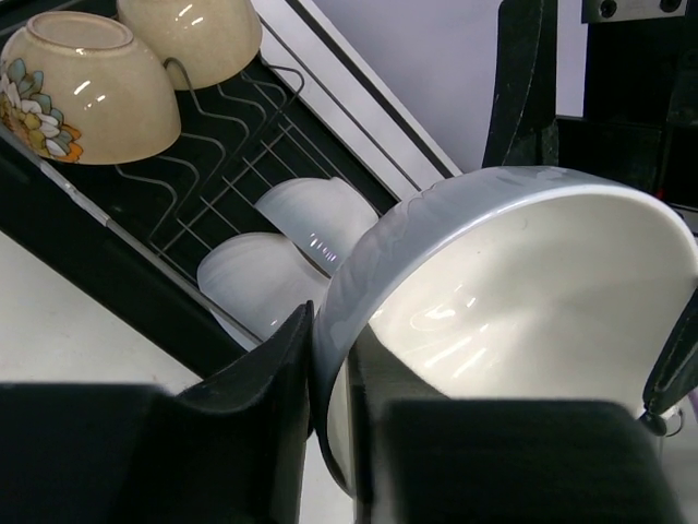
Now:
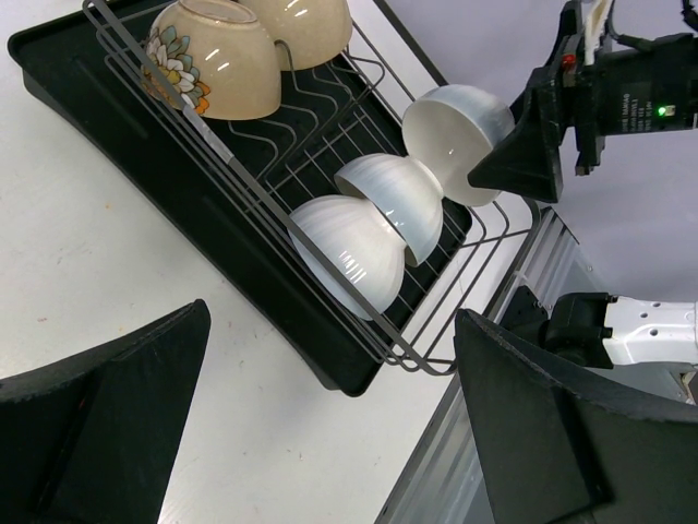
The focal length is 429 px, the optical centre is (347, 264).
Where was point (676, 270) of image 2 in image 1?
hidden
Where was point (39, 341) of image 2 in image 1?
out of view
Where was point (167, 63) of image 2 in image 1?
[21, 105]
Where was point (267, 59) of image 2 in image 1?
[152, 86]
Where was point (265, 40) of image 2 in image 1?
[147, 64]
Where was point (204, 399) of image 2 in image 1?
hidden
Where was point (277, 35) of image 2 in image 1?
[167, 52]
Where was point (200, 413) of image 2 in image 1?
hidden
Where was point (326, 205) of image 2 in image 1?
[239, 251]
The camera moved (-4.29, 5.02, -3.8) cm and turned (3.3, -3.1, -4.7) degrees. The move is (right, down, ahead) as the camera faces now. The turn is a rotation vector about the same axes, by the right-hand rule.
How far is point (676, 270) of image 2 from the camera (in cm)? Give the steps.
In image 1: hidden, so can't triangulate
Estimated depth ~ 71.3 cm
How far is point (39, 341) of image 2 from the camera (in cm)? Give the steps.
In image 1: out of view, so can't triangulate
Estimated depth ~ 32.4 cm
